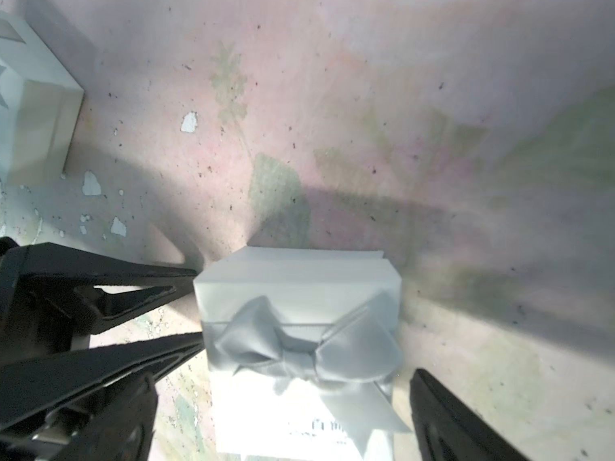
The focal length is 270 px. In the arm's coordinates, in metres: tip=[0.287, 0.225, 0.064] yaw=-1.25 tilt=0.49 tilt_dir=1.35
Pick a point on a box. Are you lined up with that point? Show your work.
Box: at (31, 124)
Where the gripper would land: (282, 375)
Offset right in the image ≈ -0.171 m
Offset up in the image ≈ 0.090 m
Image right, in the arm's axes = (cos(yaw), sin(yaw)) = (cos(-1.25), sin(-1.25)) = (0.315, -0.949)
Image up, in the arm's axes = (-sin(yaw), cos(yaw)) = (0.949, 0.315)
Move = offset right · image right + offset up · image up = -0.171 · (0.315, -0.949) + 0.090 · (0.949, 0.315) = (0.032, 0.191) m
New position = tip + move = (0.287, 0.225) + (0.032, 0.191) = (0.319, 0.416) m
Distance to move = √(0.032² + 0.191²) = 0.194 m
Lined up (within 0.02 m)? 0.194 ≥ 0.02, so no
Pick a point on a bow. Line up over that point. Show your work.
Bow: at (355, 357)
Where the gripper would land: (282, 375)
Offset right in the image ≈ 0.025 m
Offset up in the image ≈ 0.011 m
Image right, in the arm's axes = (cos(yaw), sin(yaw)) = (cos(-1.25), sin(-1.25)) = (0.315, -0.949)
Image up, in the arm's axes = (-sin(yaw), cos(yaw)) = (0.949, 0.315)
Move = offset right · image right + offset up · image up = 0.025 · (0.315, -0.949) + 0.011 · (0.949, 0.315) = (0.018, -0.020) m
New position = tip + move = (0.287, 0.225) + (0.018, -0.020) = (0.305, 0.205) m
Distance to move = √(0.018² + (-0.020)²) = 0.027 m
Already lined up (within 0.02 m)? 0.027 ≥ 0.02, so no
